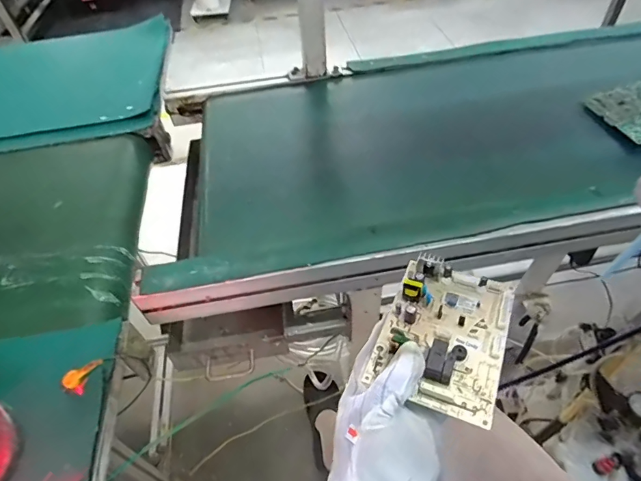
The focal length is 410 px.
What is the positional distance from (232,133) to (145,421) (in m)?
0.755

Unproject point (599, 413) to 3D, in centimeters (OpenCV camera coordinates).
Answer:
(40.2, 25.0, 58.5)

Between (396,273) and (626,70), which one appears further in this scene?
(626,70)

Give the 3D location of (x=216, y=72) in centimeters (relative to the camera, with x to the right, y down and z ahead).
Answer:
(-60.5, -98.5, 237.1)

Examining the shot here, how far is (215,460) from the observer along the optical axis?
42.57 inches

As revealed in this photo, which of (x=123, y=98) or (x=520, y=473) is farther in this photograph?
(x=123, y=98)

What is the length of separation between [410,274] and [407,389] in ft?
0.437

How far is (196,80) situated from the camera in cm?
237.9

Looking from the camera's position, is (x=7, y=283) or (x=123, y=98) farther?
(x=123, y=98)

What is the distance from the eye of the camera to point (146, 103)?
0.745 meters

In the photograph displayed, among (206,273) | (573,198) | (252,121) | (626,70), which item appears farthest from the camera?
(626,70)

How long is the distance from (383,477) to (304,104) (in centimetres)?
60.7

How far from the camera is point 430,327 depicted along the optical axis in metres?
0.358

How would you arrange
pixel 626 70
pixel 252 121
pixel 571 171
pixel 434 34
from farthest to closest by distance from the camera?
1. pixel 434 34
2. pixel 626 70
3. pixel 252 121
4. pixel 571 171

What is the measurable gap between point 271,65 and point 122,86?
157.2cm

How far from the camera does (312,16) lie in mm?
675

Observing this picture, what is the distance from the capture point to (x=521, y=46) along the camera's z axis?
793 mm

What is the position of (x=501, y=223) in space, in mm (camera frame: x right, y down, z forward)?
(220, -21, 493)

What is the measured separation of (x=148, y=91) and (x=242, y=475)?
996 mm

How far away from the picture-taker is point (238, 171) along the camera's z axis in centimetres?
62.5

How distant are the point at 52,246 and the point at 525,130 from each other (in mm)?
732

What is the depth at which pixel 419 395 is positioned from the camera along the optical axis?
1.041 feet

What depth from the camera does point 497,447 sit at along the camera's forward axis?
20.36 inches
